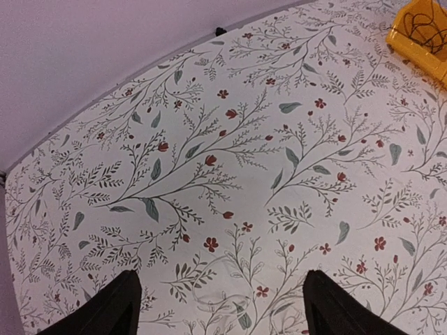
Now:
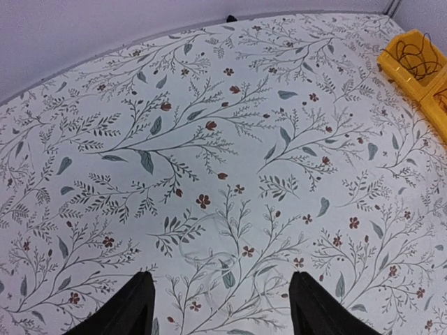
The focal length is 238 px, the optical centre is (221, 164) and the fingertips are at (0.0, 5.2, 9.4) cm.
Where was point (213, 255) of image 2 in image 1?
[226, 298]
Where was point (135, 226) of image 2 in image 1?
[149, 275]
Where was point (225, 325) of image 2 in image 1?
out of view
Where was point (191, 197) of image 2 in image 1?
[198, 242]
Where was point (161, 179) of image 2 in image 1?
[167, 226]
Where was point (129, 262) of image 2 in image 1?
[148, 310]
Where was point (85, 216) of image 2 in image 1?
[103, 268]
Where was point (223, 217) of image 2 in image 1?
[233, 259]
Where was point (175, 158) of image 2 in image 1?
[178, 201]
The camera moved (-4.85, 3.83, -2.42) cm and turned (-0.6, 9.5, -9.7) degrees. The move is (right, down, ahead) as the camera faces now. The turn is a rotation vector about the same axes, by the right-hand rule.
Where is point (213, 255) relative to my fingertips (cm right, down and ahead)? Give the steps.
Same point in image 1: (226, 298)
Lens distortion: noticeable, but triangulation still works here
Corrected for the turn = (226, 298) rotated by (0.6, -9.5, 9.7) degrees = (164, 293)
Shift in x = 164 − 213 = -49 px
Pixels from centre = 164 − 221 = -57 px
Depth = (focal length × move right − pixels from centre × move ahead) ÷ shift = (238 × (-4.85) − (-57) × (-2.42)) ÷ (-49) = (-1154.3 − 137.94) ÷ (-49) = -1292.24 ÷ (-49) = 26.4 cm
Right of the camera ≈ -0.9 cm
Down from the camera ≈ 10.6 cm
From the fingertips = (right, down, depth) − fingertips = (-0.9, 10.6, 26.4) − (0.0, 5.2, 9.4) = (-0.9, 5.4, 17.0) cm
Would the fingertips close on that exact spot? no
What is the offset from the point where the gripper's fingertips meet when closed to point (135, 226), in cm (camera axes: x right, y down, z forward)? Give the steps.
Same point in image 1: (149, 275)
Lens distortion: too large to triangulate
Depth ≈ 26.6 cm
Right of the camera ≈ -10.2 cm
Down from the camera ≈ 7.4 cm
From the fingertips = (right, down, depth) − fingertips = (-10.2, 7.4, 26.6) − (0.0, 5.2, 9.4) = (-10.2, 2.2, 17.2) cm
Would the fingertips close on that exact spot? no
